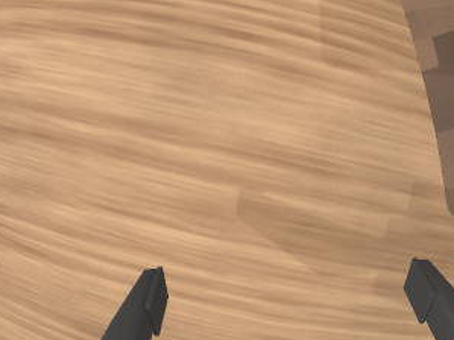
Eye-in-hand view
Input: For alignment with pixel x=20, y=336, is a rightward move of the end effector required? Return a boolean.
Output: false
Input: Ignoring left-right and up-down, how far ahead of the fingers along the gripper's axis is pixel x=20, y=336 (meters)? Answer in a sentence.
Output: In the gripper's forward direction, the gap from the tips to pixel x=20, y=336 measures 0.034 meters.
